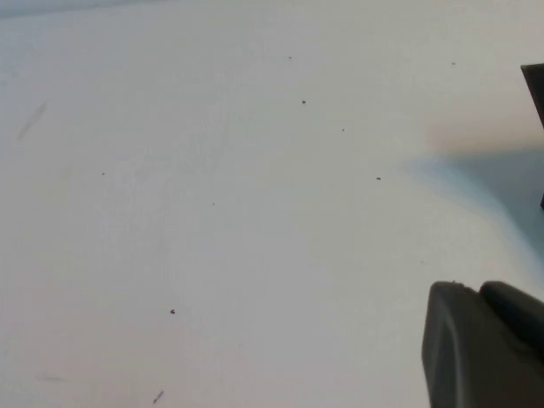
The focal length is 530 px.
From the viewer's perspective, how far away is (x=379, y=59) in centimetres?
50.2

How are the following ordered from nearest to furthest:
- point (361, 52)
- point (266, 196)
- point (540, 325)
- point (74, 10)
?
point (540, 325) < point (266, 196) < point (361, 52) < point (74, 10)

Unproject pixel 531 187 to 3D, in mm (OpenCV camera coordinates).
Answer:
(173, -11, 358)

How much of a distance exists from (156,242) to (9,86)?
0.32 metres

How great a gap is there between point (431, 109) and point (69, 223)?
296 millimetres

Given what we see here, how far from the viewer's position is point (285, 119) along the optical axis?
451mm

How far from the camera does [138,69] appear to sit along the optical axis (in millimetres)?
550

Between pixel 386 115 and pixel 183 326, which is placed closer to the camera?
pixel 183 326

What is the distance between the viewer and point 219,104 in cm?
48.1

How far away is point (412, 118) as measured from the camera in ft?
1.41

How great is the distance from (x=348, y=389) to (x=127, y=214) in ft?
0.68

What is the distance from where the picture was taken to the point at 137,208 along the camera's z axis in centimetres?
39.3

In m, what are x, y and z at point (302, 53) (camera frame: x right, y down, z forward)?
(0.030, -0.149, 0.528)

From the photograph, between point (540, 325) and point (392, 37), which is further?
point (392, 37)

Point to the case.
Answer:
(541,116)

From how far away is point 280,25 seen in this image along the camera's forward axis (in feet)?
1.91

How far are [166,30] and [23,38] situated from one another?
189 mm

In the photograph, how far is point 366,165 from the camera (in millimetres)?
395
